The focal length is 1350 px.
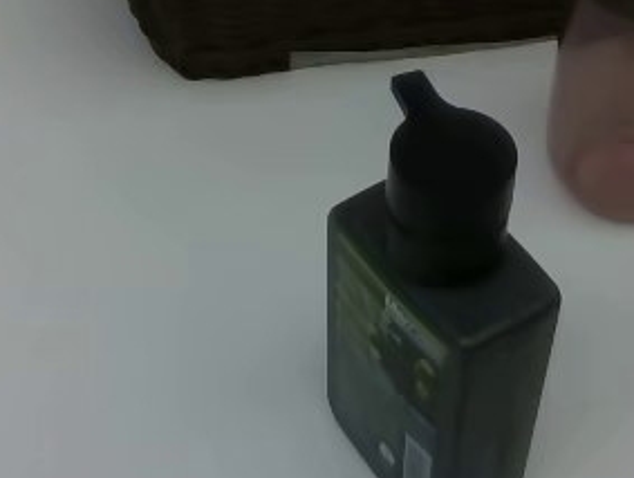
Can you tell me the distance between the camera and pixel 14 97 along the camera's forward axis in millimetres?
536

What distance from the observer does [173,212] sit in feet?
1.632

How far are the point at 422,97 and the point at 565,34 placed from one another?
0.138 m

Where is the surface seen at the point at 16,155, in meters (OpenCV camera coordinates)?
(-0.113, -0.031, 0.516)

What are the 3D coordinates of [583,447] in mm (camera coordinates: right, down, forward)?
(85, 67, 432)

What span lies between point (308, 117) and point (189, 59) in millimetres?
51

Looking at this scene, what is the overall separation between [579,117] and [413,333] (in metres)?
0.151

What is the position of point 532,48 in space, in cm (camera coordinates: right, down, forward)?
(8.8, -7.8, 55.6)

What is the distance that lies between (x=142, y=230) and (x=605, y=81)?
17.1 centimetres

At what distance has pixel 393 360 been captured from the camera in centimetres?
36.6

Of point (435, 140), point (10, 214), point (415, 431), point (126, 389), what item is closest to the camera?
point (435, 140)

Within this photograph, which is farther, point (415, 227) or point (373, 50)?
point (373, 50)

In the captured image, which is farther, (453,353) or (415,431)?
(415,431)

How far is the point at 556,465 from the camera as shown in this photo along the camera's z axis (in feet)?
1.402

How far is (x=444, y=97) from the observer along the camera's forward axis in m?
0.538

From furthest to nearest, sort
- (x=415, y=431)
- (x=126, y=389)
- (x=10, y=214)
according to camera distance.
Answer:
(x=10, y=214) > (x=126, y=389) > (x=415, y=431)

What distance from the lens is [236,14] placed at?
0.510m

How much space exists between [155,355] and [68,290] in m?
0.043

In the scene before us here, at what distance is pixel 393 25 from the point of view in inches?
21.01

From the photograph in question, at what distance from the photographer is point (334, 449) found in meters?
0.431

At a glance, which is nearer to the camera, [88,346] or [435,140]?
[435,140]

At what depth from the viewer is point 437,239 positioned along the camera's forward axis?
1.085 ft

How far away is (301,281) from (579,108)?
0.371 feet
